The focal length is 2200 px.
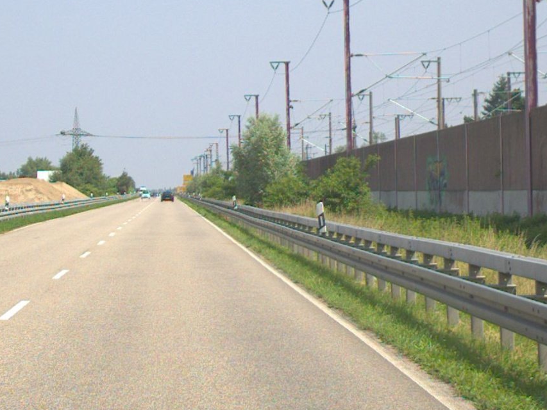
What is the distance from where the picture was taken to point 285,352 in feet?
66.5

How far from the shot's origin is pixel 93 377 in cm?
1745

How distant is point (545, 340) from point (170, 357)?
4058mm

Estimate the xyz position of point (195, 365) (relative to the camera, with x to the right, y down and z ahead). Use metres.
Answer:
(-0.67, 1.37, 18.88)

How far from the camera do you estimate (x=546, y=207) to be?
61064mm

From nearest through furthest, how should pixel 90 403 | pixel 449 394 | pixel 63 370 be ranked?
1. pixel 90 403
2. pixel 449 394
3. pixel 63 370

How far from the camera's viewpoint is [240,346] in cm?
2105

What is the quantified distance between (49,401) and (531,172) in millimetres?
49128

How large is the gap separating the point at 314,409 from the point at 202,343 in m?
6.28

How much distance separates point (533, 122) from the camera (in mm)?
62981

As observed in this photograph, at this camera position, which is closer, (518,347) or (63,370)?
(63,370)

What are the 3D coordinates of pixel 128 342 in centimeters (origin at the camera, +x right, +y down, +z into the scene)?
(-142, 134, 2149)

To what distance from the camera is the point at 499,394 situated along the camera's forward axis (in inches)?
620

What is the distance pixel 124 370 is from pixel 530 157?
46675 mm

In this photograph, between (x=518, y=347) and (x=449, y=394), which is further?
(x=518, y=347)

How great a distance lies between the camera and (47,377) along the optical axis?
17412 millimetres

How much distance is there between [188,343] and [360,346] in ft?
5.63

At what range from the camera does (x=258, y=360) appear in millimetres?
19251

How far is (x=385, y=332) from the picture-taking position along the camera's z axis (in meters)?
23.3

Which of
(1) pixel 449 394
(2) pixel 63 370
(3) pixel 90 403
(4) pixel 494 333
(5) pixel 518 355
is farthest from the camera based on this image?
(4) pixel 494 333

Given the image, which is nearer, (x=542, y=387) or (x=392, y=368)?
(x=542, y=387)

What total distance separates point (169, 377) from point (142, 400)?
6.54 feet

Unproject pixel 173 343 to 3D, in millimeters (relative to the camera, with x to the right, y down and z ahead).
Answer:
(-983, 1345, 21526)
